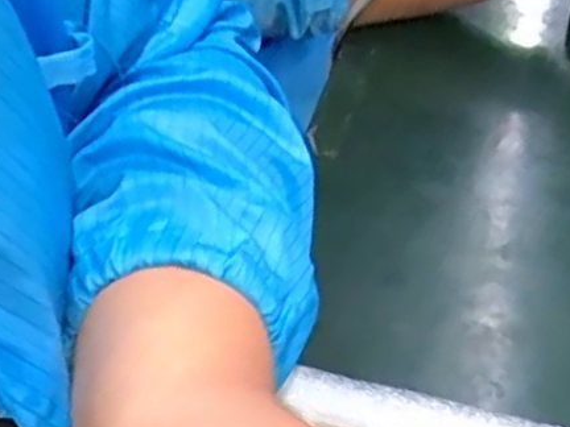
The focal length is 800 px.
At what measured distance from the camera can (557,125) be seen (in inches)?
21.91

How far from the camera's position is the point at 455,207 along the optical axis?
1.605 feet

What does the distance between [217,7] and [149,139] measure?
10.7cm

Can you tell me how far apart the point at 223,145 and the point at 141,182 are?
3.8 cm

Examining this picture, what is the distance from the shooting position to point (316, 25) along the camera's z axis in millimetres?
619

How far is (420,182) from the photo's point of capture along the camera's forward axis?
51.2cm

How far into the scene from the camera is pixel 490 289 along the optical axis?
45.1cm

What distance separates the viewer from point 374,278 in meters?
0.476

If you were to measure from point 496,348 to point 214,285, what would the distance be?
0.250 meters

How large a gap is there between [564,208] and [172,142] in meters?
0.304

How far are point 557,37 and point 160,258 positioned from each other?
0.496 meters

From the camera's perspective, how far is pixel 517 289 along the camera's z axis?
0.450 metres

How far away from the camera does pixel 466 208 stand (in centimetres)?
48.9

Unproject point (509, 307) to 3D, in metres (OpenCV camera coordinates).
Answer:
(0.129, 0.054, 0.443)

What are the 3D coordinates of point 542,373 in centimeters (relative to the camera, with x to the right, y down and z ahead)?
(14.1, 8.7, 41.8)

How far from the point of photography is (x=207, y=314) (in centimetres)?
21.5

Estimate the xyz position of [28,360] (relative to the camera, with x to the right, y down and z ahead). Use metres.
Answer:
(-0.066, 0.039, 0.211)
